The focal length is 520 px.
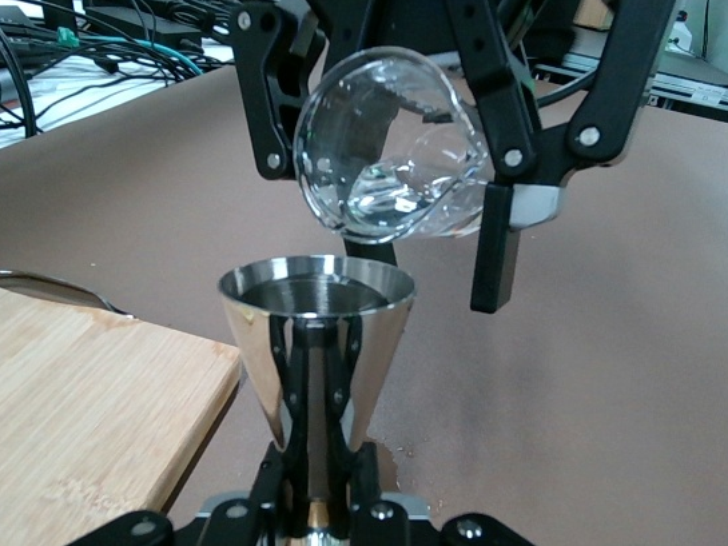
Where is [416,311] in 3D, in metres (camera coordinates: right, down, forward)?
(0.034, 0.025, 0.337)

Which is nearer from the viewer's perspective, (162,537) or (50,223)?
(162,537)

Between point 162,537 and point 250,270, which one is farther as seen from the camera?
point 250,270

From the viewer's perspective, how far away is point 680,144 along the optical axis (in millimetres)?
836

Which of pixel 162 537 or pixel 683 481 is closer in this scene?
pixel 162 537

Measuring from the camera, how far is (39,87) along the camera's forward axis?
22.77 inches

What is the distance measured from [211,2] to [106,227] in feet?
2.637

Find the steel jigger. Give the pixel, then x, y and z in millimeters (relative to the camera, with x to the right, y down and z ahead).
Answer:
(317, 301), at (-13, 8, 142)

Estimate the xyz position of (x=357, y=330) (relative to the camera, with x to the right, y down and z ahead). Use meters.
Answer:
(-0.001, 0.012, 0.109)

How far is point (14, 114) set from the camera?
0.479 m

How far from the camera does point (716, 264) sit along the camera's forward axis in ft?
1.552

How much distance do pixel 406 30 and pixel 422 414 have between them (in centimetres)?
17.8

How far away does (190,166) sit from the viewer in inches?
18.30

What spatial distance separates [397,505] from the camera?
0.121 metres

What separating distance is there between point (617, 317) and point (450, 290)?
0.123 meters

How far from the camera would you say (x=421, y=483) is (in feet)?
0.751

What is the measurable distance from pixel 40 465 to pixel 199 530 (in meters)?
0.109

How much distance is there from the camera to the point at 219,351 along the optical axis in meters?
0.252

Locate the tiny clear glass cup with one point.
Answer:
(389, 151)
